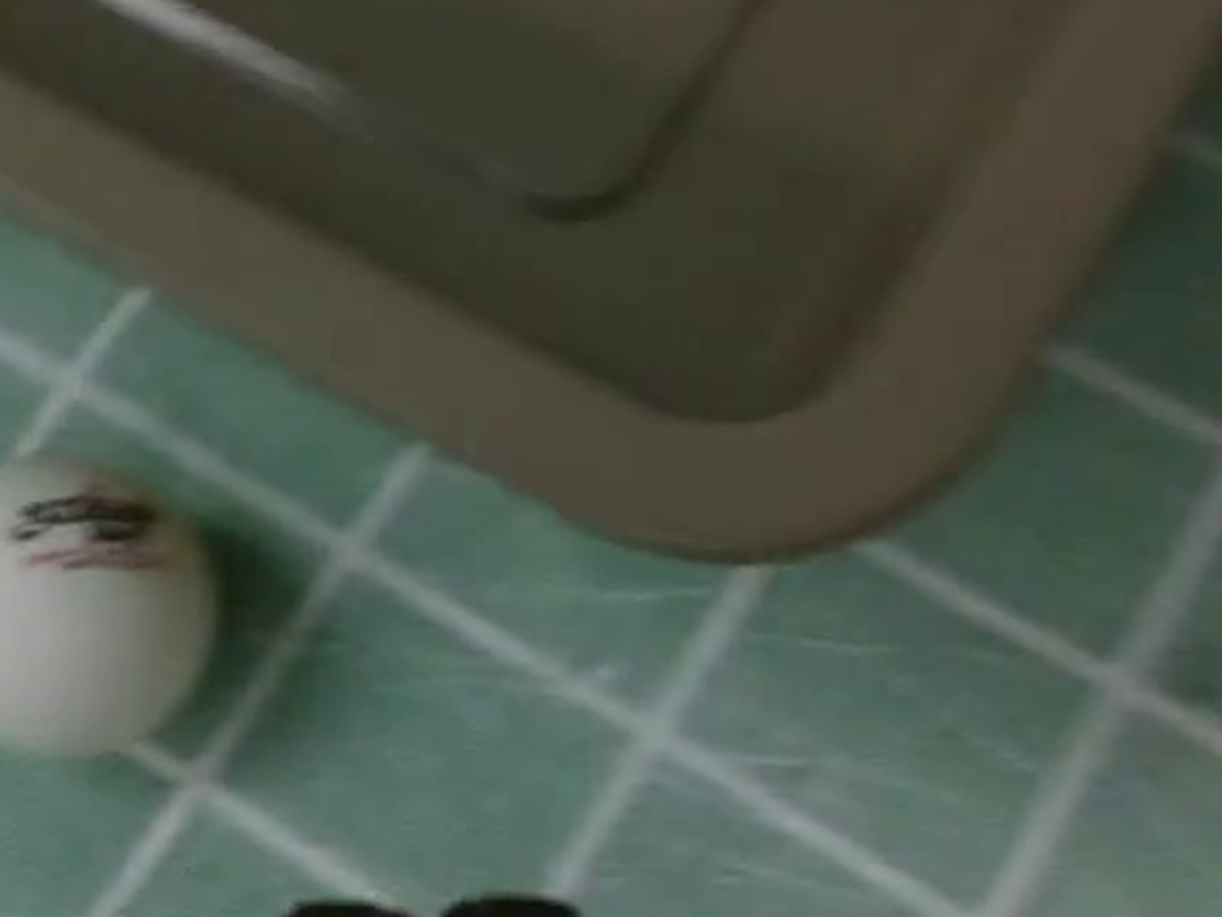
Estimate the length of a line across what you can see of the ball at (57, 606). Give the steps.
Actual size ≈ 3.0 cm
Edge pixels: (11, 746), (103, 472)
Size in pixels = √((103 - 11)² + (746 - 472)²) = 289 px
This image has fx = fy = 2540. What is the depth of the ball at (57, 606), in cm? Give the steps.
Depth = focal length · actual size / size in pixels = 2540 · 3.0 / 289 = 26.4 cm
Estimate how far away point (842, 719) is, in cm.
27.8
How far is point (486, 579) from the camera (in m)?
0.283
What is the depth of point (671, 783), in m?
0.277
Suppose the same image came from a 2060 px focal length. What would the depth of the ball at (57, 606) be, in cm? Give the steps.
Depth = focal length · actual size / size in pixels = 2060 · 3.0 / 289 = 21.4 cm
